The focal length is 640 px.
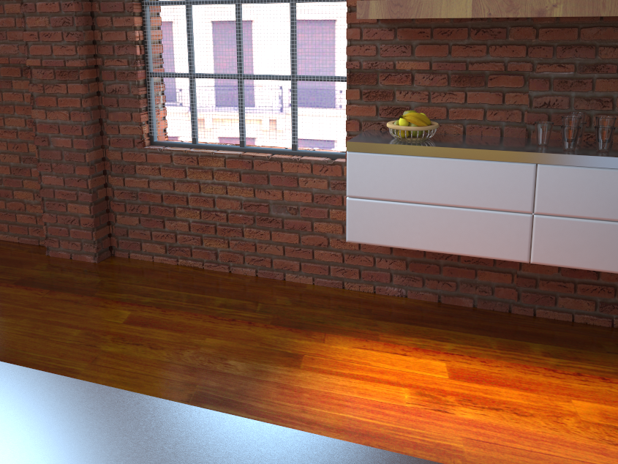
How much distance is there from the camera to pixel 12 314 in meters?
3.23

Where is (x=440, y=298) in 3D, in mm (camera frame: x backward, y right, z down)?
(-3315, 667, 332)

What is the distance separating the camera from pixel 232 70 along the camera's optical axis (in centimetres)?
694

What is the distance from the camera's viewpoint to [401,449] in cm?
223

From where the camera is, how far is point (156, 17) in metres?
3.63

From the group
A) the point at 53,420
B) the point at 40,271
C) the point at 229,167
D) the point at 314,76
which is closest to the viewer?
the point at 53,420

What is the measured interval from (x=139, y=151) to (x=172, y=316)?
1068mm

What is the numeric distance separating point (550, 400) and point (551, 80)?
1350mm

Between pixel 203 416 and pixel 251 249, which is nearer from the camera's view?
pixel 203 416

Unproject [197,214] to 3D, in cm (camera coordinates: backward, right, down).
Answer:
(-369, -64, -10)

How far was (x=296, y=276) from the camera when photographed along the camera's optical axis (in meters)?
3.57

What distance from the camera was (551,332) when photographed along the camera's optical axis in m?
3.00

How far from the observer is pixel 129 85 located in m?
3.60

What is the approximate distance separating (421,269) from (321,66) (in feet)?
13.1

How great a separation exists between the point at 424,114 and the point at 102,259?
7.10ft

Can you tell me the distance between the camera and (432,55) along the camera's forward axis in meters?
2.95

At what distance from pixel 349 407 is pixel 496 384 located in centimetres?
60

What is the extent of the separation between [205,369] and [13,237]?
2.22m

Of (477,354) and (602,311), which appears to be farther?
(602,311)

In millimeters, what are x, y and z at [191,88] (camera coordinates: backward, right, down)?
(-3543, -660, -804)

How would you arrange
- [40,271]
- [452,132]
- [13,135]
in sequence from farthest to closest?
1. [13,135]
2. [40,271]
3. [452,132]

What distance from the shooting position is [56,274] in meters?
3.72

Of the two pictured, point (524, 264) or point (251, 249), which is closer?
point (524, 264)
